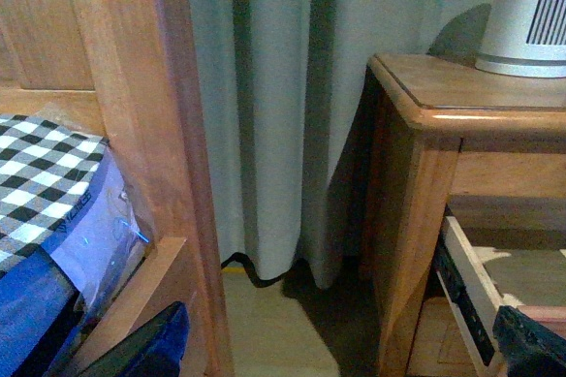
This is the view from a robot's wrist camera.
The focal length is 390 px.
> How far does the hand need to go straight ahead to be even with the checked cloth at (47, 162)? Answer in mm.
172 mm
> Sideways move to line up with the checked cloth, please. Answer in mm.
left 182 mm
